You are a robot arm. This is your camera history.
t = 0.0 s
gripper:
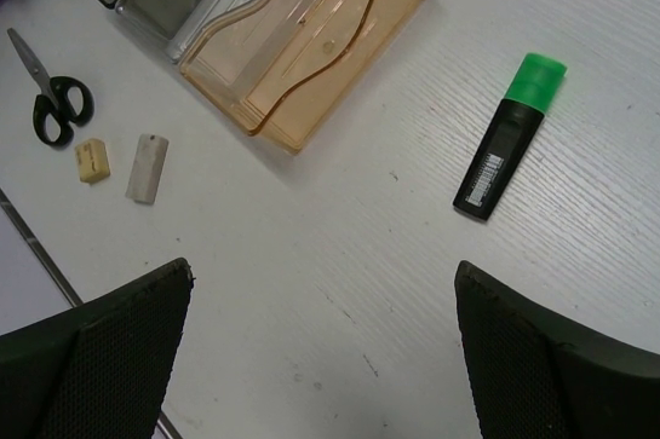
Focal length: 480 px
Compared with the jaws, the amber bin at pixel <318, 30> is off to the left.
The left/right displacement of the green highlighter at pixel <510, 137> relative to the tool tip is 11 centimeters right.
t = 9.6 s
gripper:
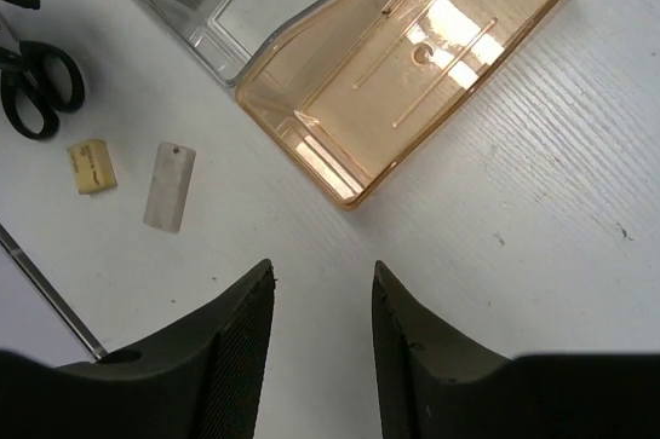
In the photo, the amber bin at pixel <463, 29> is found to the right of the gripper.
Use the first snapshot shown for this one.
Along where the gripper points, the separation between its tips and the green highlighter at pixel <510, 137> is 14 centimeters.
